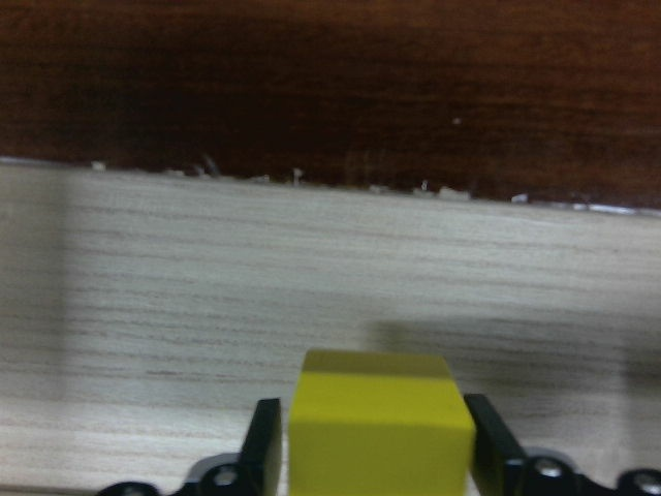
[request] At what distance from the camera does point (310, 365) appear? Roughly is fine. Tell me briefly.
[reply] The distance from the camera to point (310, 365) is 0.15 m.
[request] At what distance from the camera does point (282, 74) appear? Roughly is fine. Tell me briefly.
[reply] The distance from the camera to point (282, 74) is 0.11 m.
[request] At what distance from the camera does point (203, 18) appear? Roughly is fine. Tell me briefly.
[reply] The distance from the camera to point (203, 18) is 0.11 m.
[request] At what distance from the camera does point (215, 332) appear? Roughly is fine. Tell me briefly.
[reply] The distance from the camera to point (215, 332) is 0.20 m.
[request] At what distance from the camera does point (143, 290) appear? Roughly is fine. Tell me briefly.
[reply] The distance from the camera to point (143, 290) is 0.20 m.
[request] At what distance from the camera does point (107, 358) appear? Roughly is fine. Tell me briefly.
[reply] The distance from the camera to point (107, 358) is 0.20 m.
